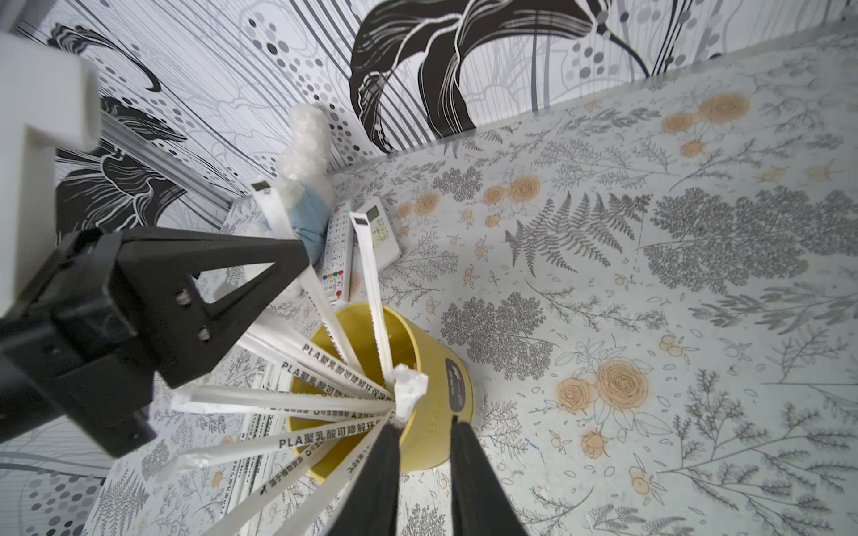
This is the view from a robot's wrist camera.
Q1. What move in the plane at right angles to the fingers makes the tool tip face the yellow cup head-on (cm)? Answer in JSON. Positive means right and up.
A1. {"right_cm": -0.1, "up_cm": -8.6}

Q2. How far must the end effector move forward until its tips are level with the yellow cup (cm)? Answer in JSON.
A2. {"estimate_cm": 6.0}

